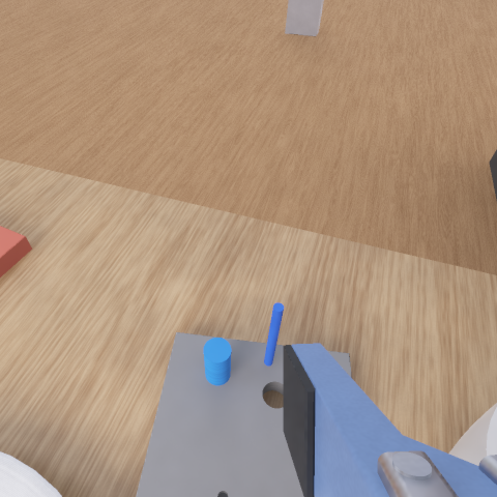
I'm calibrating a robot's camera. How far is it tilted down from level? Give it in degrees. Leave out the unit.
47
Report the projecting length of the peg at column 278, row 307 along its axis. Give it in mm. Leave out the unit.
54
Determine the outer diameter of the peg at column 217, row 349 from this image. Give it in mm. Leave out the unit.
14
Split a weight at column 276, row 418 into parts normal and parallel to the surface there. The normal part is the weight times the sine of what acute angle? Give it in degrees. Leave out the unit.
90
